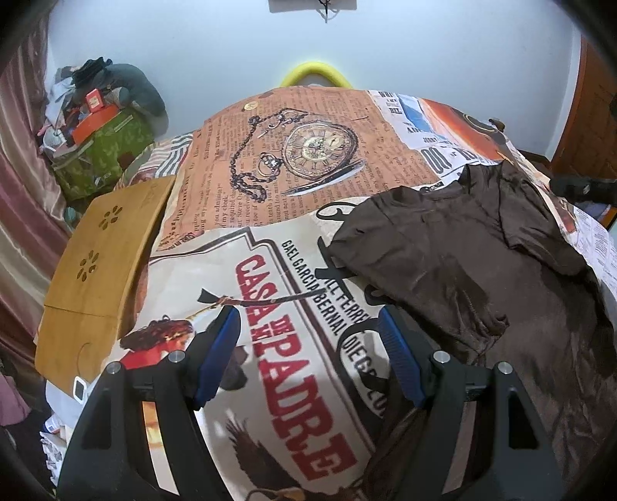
Query: Which has the larger distance to the camera, the surface at (x=250, y=332) or the surface at (x=371, y=204)?
[1] the surface at (x=250, y=332) [2] the surface at (x=371, y=204)
Result: [2]
Query: What is the depth value of the surface at (x=420, y=113)?
[1] 26 cm [2] 75 cm [3] 44 cm
Result: [3]
Query: Tell me the distance between the surface at (x=371, y=204) and the surface at (x=386, y=154).
[1] 15 cm [2] 59 cm [3] 29 cm [4] 7 cm
Result: [1]
